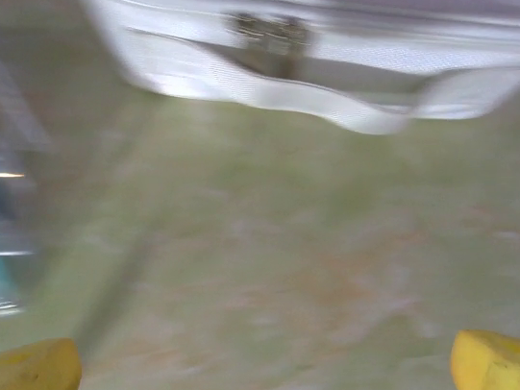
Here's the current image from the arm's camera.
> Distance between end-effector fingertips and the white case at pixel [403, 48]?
140 mm
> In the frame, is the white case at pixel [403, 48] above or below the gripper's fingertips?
above
